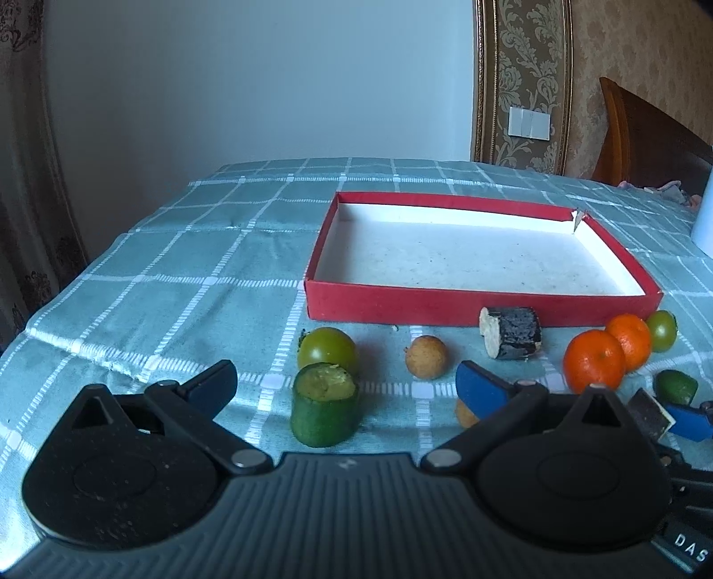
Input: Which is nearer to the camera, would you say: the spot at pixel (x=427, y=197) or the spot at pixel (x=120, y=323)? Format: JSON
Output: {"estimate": "spot at pixel (x=120, y=323)"}
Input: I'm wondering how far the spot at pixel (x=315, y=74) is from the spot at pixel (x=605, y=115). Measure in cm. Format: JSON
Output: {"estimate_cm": 110.2}
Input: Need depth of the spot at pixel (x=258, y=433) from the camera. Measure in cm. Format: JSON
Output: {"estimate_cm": 15.9}
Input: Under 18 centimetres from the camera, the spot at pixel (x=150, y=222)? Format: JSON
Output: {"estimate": false}
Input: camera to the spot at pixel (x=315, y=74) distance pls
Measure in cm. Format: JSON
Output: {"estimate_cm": 74.2}
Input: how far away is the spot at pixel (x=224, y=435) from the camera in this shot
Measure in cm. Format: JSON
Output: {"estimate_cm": 6.7}
